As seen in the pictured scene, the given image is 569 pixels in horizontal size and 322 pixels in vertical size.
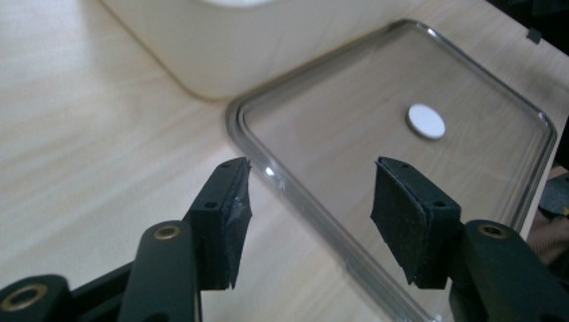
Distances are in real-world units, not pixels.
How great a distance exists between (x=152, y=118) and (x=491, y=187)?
27.0 centimetres

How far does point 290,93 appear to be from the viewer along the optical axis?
0.760ft

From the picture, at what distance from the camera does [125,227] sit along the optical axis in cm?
14.9

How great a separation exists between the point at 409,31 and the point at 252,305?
0.347 meters

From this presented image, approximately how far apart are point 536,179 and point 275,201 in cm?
25.4

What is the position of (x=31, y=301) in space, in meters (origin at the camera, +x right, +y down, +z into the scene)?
(-0.044, 0.024, 0.050)

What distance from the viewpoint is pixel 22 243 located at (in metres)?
0.133

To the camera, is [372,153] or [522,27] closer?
[372,153]

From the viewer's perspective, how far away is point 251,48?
6.84 inches

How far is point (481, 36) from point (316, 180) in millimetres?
378

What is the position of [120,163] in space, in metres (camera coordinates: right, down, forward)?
(-0.093, 0.001, 0.164)

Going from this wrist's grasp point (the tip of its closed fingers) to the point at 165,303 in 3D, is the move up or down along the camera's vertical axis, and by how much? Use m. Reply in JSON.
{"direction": "down", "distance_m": 0.017}

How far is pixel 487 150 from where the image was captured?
0.269 m

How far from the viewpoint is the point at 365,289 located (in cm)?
16.7

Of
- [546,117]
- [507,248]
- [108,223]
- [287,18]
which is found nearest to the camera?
[507,248]

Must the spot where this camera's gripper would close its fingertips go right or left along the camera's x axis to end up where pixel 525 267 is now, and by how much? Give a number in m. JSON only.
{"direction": "right", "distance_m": 0.037}

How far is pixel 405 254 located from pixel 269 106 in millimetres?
159

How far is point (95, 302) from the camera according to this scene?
61 mm

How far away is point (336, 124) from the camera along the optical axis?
229 mm

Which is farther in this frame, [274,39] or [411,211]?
[274,39]

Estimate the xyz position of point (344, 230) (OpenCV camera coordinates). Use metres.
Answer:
(0.037, 0.043, 0.183)

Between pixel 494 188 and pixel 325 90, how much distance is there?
16.6cm

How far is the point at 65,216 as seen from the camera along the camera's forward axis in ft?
0.470

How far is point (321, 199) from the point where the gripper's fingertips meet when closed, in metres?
0.079

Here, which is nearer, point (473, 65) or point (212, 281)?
point (212, 281)

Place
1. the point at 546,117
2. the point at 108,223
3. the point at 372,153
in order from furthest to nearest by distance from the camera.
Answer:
the point at 546,117, the point at 372,153, the point at 108,223

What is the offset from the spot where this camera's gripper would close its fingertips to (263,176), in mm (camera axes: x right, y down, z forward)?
(-23, 2, 73)
